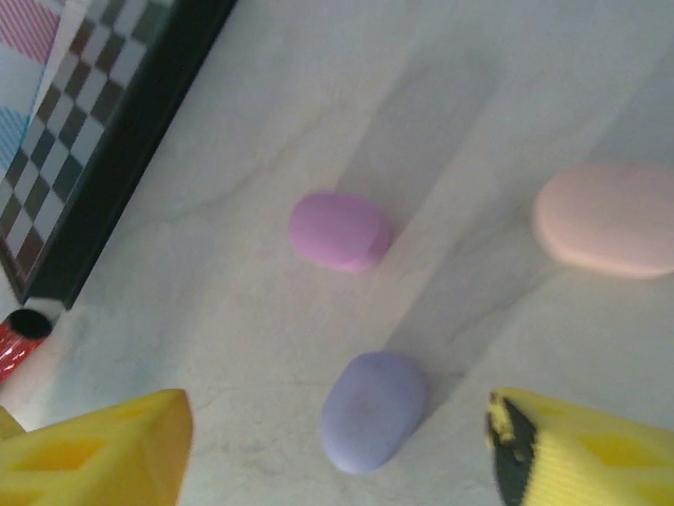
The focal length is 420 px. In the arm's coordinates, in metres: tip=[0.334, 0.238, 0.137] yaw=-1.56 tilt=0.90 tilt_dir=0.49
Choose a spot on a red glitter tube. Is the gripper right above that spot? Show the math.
Red glitter tube: at (26, 327)
Going straight down, the gripper lands at: (471, 396)
Gap right in the image ≈ -0.406 m
Gap up in the image ≈ 0.061 m
Image right, in the arm's axes = (cos(yaw), sin(yaw)) = (cos(-1.56), sin(-1.56)) = (0.011, -1.000)
Image up, in the arm's axes = (-sin(yaw), cos(yaw)) = (1.000, 0.011)
Move = gap right * image right + gap up * image up = -0.406 * (0.011, -1.000) + 0.061 * (1.000, 0.011) = (0.057, 0.407) m
Goal = tip + move = (0.334, 0.238) + (0.057, 0.407) = (0.391, 0.645) m
Length of the move = sqrt(0.057^2 + 0.407^2) = 0.411 m
Lined up (within 0.02 m)? 0.411 >= 0.02, so no
